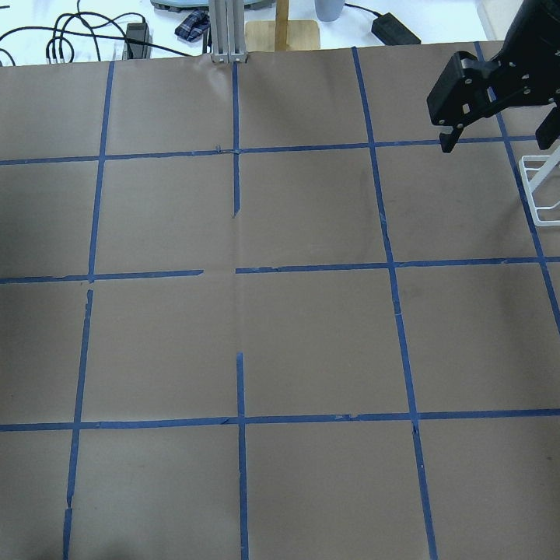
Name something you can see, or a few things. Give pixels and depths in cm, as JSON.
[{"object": "blue cup on desk", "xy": [327, 10], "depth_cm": 118.1}, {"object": "wooden mug tree stand", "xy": [281, 33], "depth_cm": 113.7}]
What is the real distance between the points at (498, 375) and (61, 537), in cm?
65.9
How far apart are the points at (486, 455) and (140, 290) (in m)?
0.56
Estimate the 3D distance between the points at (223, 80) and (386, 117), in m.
0.32
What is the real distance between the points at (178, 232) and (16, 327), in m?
0.30
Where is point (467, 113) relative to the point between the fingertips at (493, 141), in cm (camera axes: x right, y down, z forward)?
-4.9, -1.0, -5.5
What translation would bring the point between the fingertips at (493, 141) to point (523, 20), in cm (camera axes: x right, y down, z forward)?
-4.3, -5.3, -13.0
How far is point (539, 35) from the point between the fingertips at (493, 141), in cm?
15.0
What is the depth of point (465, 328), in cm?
82.5
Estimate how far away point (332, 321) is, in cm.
83.8
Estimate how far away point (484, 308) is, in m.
0.83
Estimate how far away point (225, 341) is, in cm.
83.4
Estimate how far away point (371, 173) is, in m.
0.95
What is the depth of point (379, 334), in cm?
82.4
